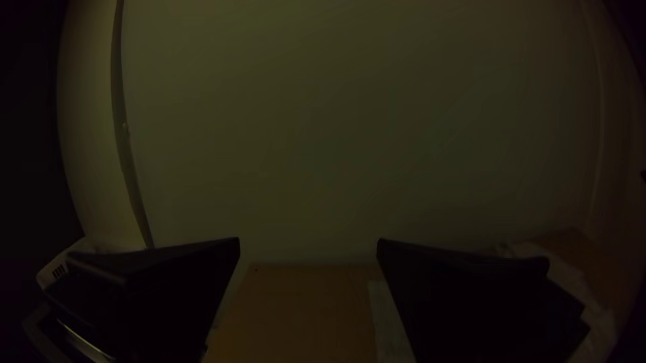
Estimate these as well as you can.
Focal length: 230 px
Question: Which is closer: the spot at (x=299, y=262), the spot at (x=423, y=21)?
Answer: the spot at (x=423, y=21)

Question: The spot at (x=459, y=91) is how far from the camera?
Answer: 0.416 m

Question: Give me the depth of the spot at (x=379, y=314).
Answer: 0.373 m

Question: How far does the spot at (x=431, y=154) sit from the spot at (x=459, y=91)?
Answer: 0.169 m

Question: What's the distance from my viewpoint to the spot at (x=305, y=134)?
Answer: 0.486 m

Question: How much distance lies between the spot at (x=423, y=21) and the spot at (x=379, y=314), point to point?
Answer: 0.620 m

Question: which is nearer, the spot at (x=158, y=208) or the spot at (x=431, y=154)
Answer: the spot at (x=431, y=154)

Question: Tell me how far it is between the spot at (x=305, y=134) and the spot at (x=158, y=208).
Answer: 0.489 m

